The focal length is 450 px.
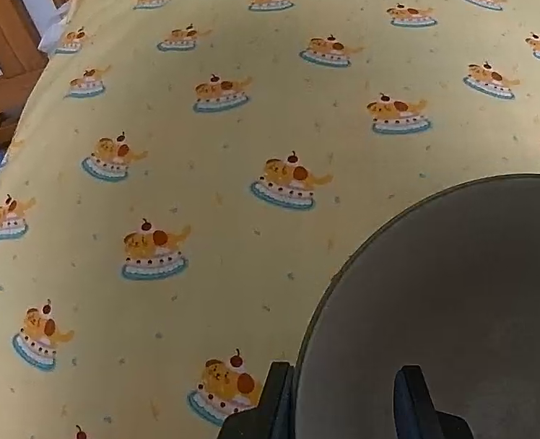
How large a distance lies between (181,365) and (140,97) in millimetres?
187

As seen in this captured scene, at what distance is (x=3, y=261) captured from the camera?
24.2cm

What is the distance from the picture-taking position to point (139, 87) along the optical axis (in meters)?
0.301

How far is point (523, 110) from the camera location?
0.844 feet

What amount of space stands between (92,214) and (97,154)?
0.045 meters

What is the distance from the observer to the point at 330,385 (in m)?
0.102

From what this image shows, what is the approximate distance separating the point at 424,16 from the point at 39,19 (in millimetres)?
566

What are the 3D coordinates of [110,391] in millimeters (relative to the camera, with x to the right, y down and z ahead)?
(-82, 82, 198)

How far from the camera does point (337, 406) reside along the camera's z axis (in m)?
0.103

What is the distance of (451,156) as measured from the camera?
24.3 centimetres

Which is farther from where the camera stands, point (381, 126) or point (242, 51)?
point (242, 51)

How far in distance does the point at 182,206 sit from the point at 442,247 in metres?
0.162

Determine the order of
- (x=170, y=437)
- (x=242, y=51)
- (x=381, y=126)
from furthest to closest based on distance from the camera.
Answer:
(x=242, y=51)
(x=381, y=126)
(x=170, y=437)

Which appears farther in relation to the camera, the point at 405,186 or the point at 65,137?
the point at 65,137

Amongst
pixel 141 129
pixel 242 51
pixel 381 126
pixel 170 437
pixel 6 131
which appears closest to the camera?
pixel 170 437

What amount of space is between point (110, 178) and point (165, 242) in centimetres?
6.3

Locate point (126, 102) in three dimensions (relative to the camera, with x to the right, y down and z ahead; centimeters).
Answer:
(-10.2, -8.3, 29.4)

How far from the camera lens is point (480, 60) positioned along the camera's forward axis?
11.19 inches

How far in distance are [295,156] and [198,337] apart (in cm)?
11.5

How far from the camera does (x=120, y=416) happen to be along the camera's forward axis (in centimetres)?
19.1

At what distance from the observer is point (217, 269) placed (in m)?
0.224

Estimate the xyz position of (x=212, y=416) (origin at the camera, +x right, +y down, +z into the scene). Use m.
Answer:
(-0.028, 0.088, 0.187)

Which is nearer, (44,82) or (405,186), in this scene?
(405,186)
